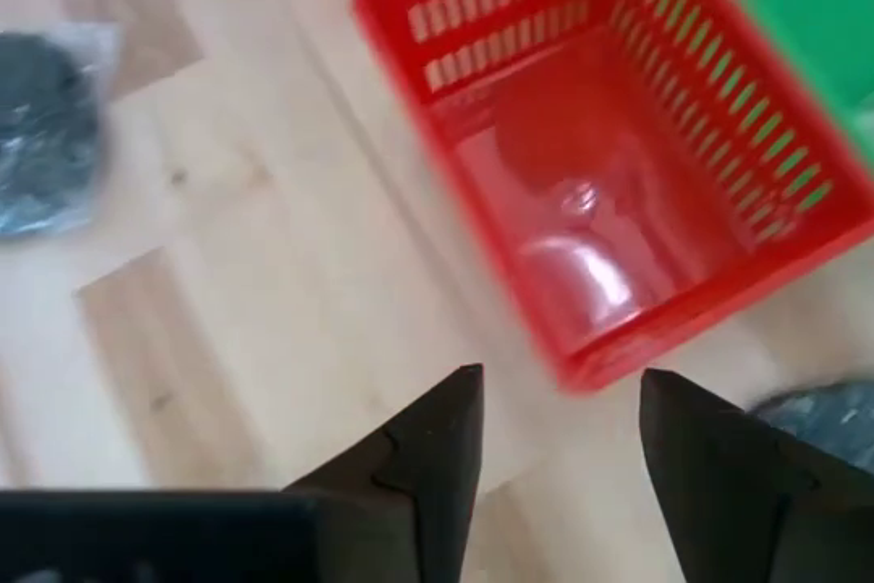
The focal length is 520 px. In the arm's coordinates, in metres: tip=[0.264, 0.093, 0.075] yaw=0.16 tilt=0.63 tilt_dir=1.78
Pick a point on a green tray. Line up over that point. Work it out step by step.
Green tray: pixel (847, 39)
Where the gripper would land: (557, 393)
Offset right in the image ≈ 0.134 m
Offset up in the image ≈ 0.158 m
Image right, in the arm's axes = (cos(yaw), sin(yaw)) = (cos(0.16), sin(0.16)) = (0.987, 0.159)
Image up, in the arm's axes = (-sin(yaw), cos(yaw)) = (-0.159, 0.987)
Move = offset right × image right + offset up × image up = 0.134 × (0.987, 0.159) + 0.158 × (-0.159, 0.987) = (0.107, 0.177) m
Goal = tip + move = (0.264, 0.093) + (0.107, 0.177) = (0.371, 0.270) m
Distance to move = √(0.107² + 0.177²) = 0.207 m
Lined up to begin with (within 0.02 m)? 0.207 ≥ 0.02, so no
